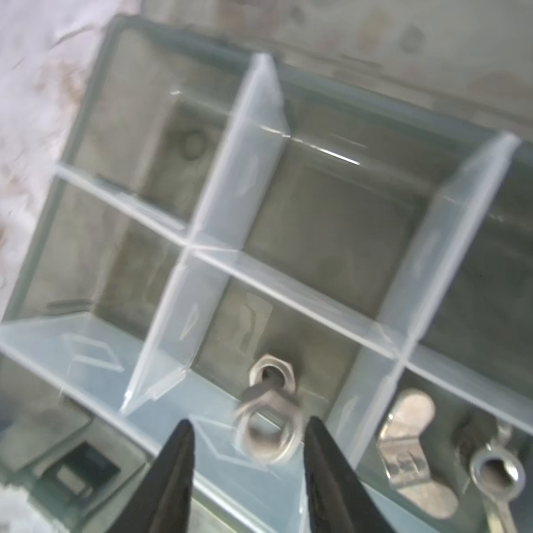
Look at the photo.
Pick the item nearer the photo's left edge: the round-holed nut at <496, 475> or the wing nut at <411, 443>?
the wing nut
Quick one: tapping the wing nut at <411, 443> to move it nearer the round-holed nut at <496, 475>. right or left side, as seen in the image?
left
